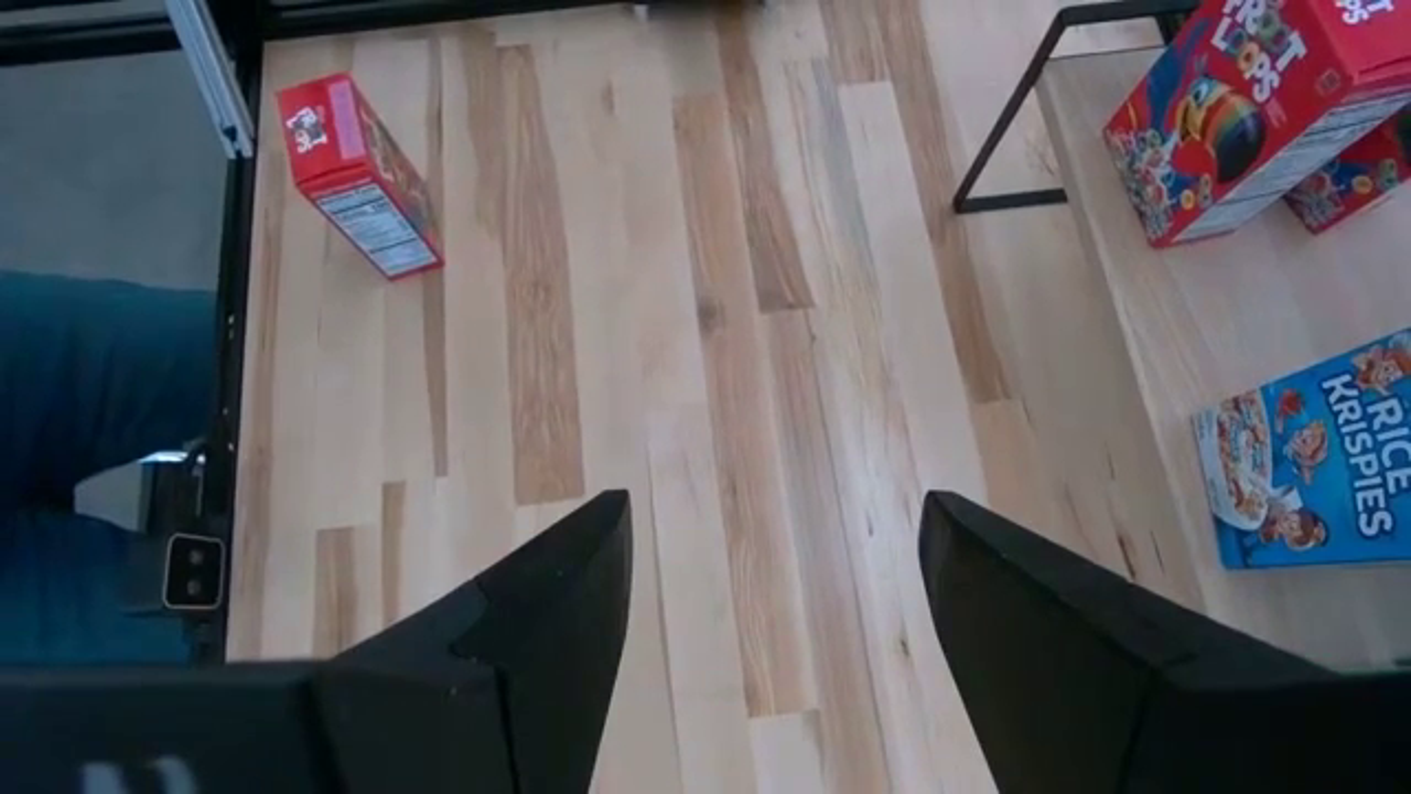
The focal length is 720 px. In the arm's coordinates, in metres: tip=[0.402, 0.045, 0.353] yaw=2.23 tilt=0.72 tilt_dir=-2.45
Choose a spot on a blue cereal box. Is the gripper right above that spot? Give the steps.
Blue cereal box: at (1306, 440)
Where the gripper would land: (748, 631)
Gap right in the picture: about 0.209 m
Gap up in the picture: about 0.059 m
Picture right, in the arm's axes = (cos(yaw), sin(yaw)) = (cos(2.23), sin(2.23)) = (-0.612, 0.790)
Picture up, in the arm's axes = (-sin(yaw), cos(yaw)) = (-0.790, -0.612)
Move = gap right * picture right + gap up * picture up = 0.209 * (-0.612, 0.790) + 0.059 * (-0.790, -0.612) = (-0.175, 0.129) m
Target = tip + move = (0.402, 0.045) + (-0.175, 0.129) = (0.227, 0.174) m
Distance to move = sqrt((-0.175)^2 + 0.129^2) = 0.217 m
Lined up (within 0.02 m)? 0.217 >= 0.02, so no
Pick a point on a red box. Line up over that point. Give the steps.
Red box: at (360, 179)
Where the gripper would land: (748, 631)
Gap right in the picture: about -0.223 m
Gap up in the picture: about 0.243 m
Picture right, in the arm's axes = (cos(yaw), sin(yaw)) = (cos(2.23), sin(2.23)) = (-0.612, 0.790)
Picture up, in the arm's axes = (-sin(yaw), cos(yaw)) = (-0.790, -0.612)
Move = gap right * picture right + gap up * picture up = -0.223 * (-0.612, 0.790) + 0.243 * (-0.790, -0.612) = (-0.055, -0.325) m
Target = tip + move = (0.402, 0.045) + (-0.055, -0.325) = (0.347, -0.280) m
Distance to move = sqrt((-0.055)^2 + (-0.325)^2) = 0.330 m
Lined up to begin with (within 0.02 m)? 0.330 >= 0.02, so no
